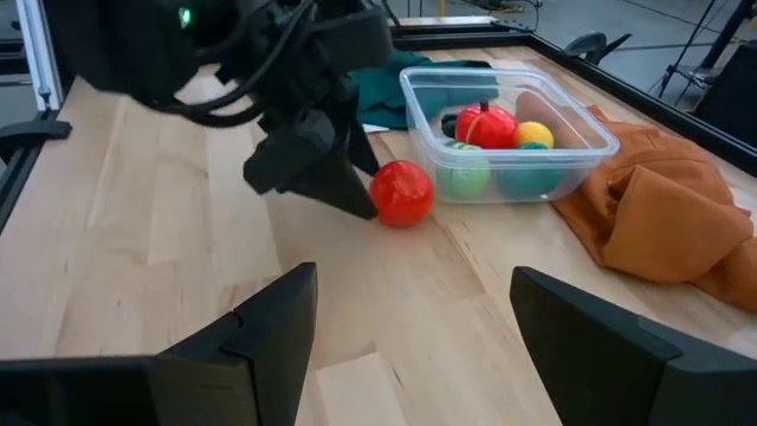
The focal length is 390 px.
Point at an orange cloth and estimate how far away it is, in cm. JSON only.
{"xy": [658, 224], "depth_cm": 28.7}
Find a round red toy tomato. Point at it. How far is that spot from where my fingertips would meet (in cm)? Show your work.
Where the fingertips would meet: at (413, 283), depth ~ 10.9 cm
Round red toy tomato: at (400, 188), depth ~ 31.6 cm
Ahead = object depth - fingertip depth = 31.6 - 10.9 = 20.7 cm
Right of the fingertips ~ 0.9 cm
Down from the fingertips ~ -4.2 cm
Straight-line distance = sqrt(ahead**2 + right**2 + down**2) = sqrt(20.7**2 + 0.9**2 + (-4.2)**2) = 21.1 cm
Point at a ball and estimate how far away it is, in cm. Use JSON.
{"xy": [461, 181], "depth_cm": 32.8}
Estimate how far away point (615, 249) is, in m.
0.30
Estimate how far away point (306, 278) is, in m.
0.10
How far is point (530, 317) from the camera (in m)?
0.10
